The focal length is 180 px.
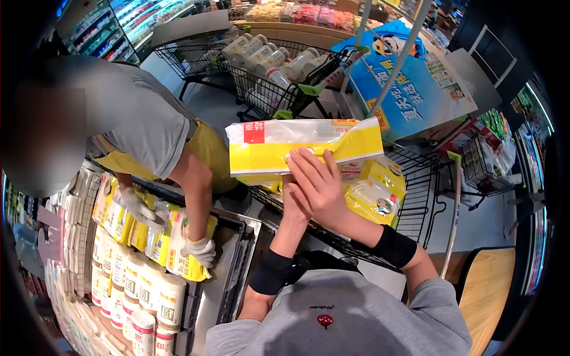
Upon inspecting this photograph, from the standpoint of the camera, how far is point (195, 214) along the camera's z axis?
0.399 m

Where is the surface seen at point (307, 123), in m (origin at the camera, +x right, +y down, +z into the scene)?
(0.042, -0.085, 0.269)

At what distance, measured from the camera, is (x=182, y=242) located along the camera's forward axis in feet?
1.869

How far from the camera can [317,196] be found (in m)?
0.265

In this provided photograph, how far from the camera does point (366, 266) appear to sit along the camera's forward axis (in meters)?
1.155

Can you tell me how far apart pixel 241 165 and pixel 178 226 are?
481mm

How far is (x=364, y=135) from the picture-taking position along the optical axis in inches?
9.83

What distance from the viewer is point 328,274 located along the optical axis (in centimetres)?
38.9

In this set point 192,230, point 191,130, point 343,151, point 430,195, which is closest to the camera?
point 343,151

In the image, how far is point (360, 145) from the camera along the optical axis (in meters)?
0.258

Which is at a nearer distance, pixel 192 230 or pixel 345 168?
pixel 345 168

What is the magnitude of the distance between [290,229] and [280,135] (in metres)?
0.173

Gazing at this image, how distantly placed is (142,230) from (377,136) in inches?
33.02

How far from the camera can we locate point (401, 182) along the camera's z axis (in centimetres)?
73.5

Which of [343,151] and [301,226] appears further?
[301,226]

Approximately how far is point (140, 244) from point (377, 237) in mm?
821

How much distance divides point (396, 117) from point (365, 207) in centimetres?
70.3

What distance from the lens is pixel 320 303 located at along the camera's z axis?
238mm

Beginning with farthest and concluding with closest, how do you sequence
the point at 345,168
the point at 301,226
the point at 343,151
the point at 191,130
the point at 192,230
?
the point at 191,130 > the point at 192,230 > the point at 301,226 > the point at 345,168 > the point at 343,151

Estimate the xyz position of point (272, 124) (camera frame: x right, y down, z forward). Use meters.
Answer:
(-0.012, -0.083, 0.271)

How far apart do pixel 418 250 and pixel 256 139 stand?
14.61 inches

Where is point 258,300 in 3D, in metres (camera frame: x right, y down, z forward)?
(-0.044, 0.248, 0.312)

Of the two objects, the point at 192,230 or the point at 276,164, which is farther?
the point at 192,230
